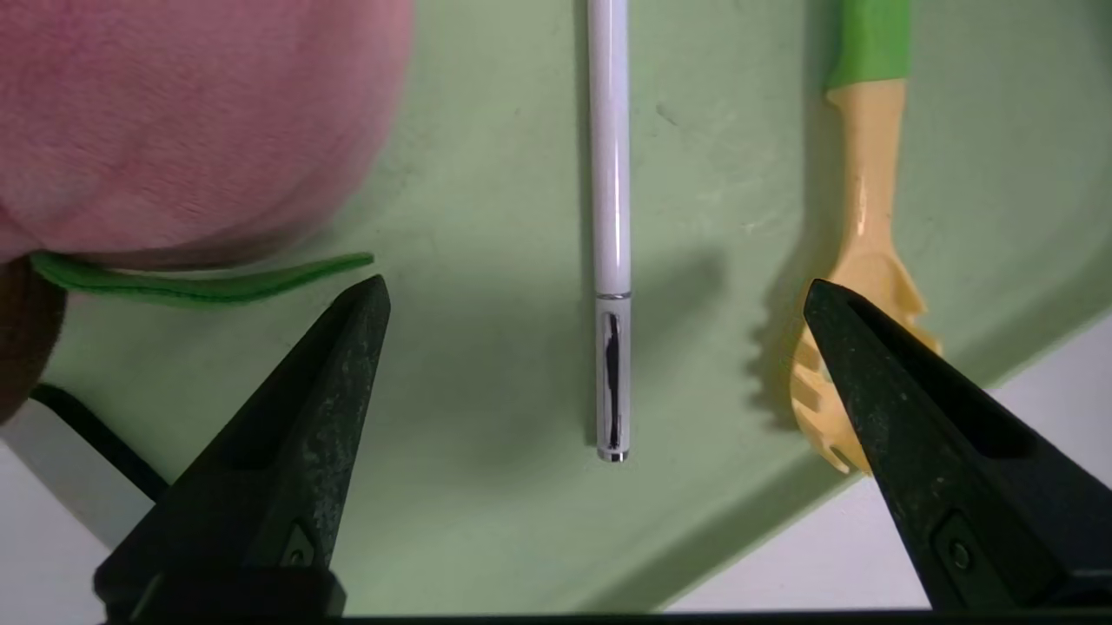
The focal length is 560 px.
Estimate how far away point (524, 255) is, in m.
0.144
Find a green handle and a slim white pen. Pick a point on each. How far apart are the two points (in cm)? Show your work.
Green handle: at (874, 59), depth ≈ 12.6 cm
Slim white pen: at (615, 302), depth ≈ 14.2 cm
Offset across the image ≈ 7.9 cm
Depth offset = 14.2 − 12.6 = 1.6 cm
Total distance = √(offset across the image² + depth offset²) = √(7.9² + 1.6²) = 8.1 cm
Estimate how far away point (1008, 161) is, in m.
0.149
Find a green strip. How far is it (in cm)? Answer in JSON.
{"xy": [79, 276], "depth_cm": 8.3}
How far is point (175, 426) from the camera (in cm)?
14.8
